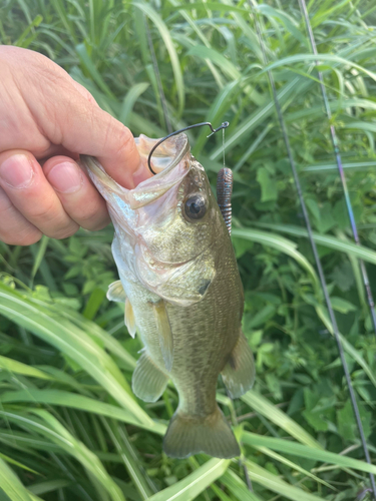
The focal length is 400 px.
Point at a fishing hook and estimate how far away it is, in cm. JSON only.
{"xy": [182, 130], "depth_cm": 25.9}
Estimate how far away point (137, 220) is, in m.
0.280
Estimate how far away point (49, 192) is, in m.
0.297
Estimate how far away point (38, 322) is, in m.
0.364
